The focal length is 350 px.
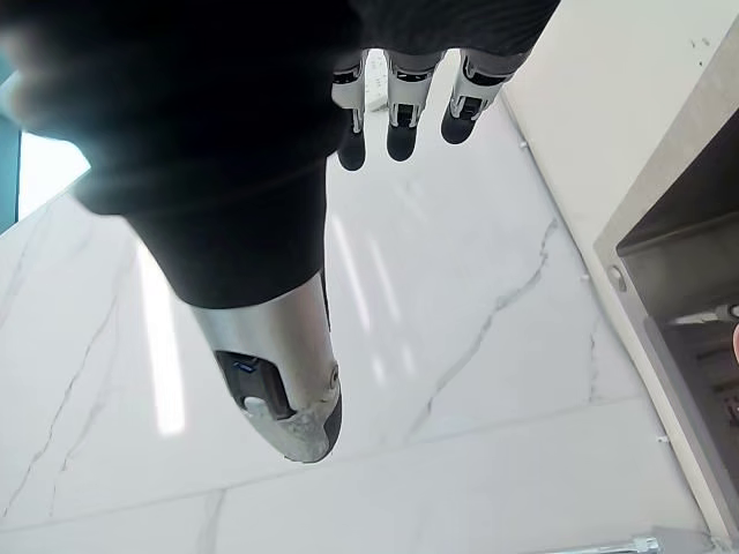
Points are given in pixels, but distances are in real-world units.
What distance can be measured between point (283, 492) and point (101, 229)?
0.771 metres

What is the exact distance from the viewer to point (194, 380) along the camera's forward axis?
24.26 inches

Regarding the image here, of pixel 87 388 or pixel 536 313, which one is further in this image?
pixel 87 388

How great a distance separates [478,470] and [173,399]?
523 millimetres

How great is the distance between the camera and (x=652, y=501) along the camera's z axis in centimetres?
39.4

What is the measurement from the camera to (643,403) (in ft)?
1.364

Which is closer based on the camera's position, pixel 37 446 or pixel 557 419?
pixel 557 419

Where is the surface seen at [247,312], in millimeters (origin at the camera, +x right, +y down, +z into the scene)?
(-22, 4, 66)

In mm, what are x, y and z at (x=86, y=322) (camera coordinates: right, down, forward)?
(-638, 75, 807)

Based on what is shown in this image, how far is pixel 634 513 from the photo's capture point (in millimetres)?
398

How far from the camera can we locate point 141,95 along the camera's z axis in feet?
0.138

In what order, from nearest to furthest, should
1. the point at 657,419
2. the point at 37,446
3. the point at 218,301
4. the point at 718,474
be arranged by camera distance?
the point at 218,301 < the point at 718,474 < the point at 657,419 < the point at 37,446

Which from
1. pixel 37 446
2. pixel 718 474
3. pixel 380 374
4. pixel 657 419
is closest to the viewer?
pixel 718 474

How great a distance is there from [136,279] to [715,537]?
99.7 cm

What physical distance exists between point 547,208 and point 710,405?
0.316 metres

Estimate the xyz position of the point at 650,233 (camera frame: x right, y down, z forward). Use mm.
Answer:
(224, -44, 268)

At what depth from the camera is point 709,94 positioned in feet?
0.447

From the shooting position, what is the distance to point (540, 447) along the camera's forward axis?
451 millimetres

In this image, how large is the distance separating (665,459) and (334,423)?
1.645 ft

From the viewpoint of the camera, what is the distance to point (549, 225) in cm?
50.0

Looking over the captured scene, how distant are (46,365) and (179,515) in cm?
57.0

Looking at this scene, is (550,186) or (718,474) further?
(550,186)

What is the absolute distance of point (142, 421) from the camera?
0.655m
